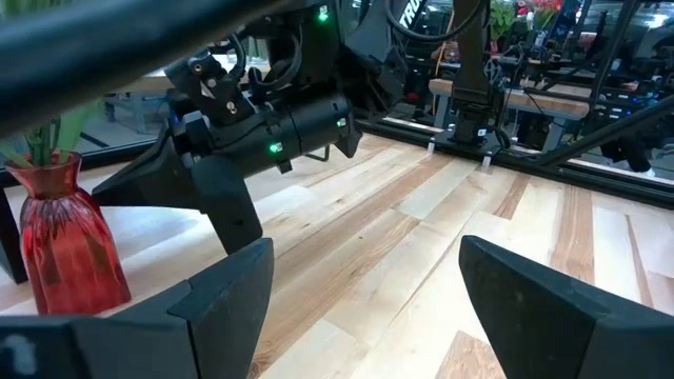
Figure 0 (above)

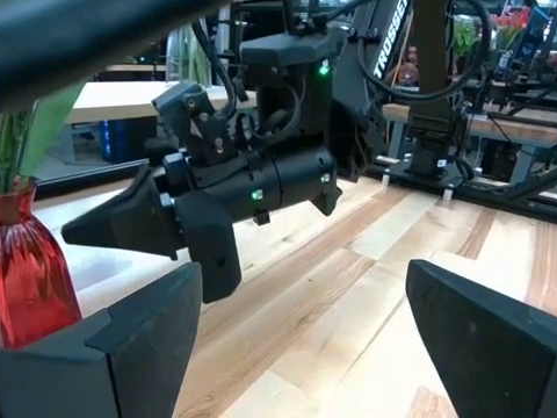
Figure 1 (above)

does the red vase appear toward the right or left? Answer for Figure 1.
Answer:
Left
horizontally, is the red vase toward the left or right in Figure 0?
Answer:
Left
